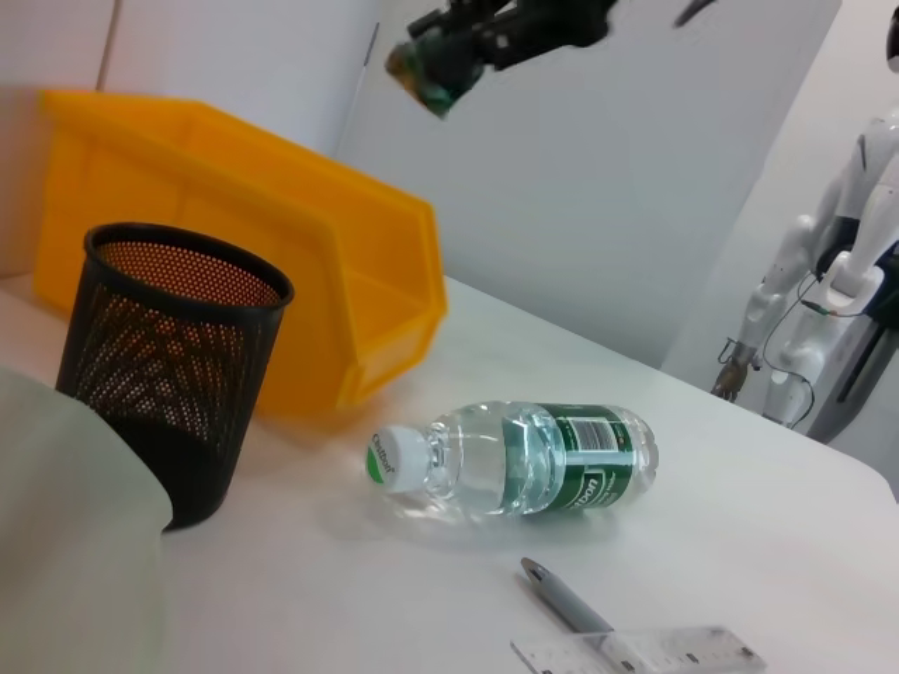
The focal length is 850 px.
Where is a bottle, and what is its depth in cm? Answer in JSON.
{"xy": [492, 457], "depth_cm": 42.8}
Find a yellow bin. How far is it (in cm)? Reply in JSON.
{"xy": [132, 157], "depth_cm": 44.8}
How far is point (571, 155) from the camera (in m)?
0.838
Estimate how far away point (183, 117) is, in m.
0.565
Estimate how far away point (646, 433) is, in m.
0.496
